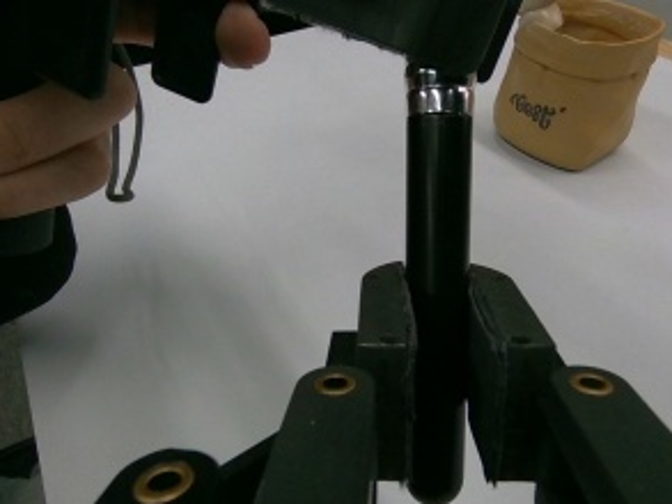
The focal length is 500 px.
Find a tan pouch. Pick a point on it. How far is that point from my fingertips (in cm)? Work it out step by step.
Where the fingertips would meet: at (428, 303), depth ≈ 11.2 cm
Tan pouch: at (581, 63), depth ≈ 26.0 cm
Ahead = object depth - fingertip depth = 26.0 - 11.2 = 14.8 cm
Right of the fingertips ≈ 9.2 cm
Down from the fingertips ≈ -11.8 cm
Total distance = √(ahead² + right² + down²) = √(14.8² + 9.2² + (-11.8)²) = 21.0 cm
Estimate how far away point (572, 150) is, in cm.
29.3
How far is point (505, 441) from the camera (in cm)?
7.1
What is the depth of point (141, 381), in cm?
20.3
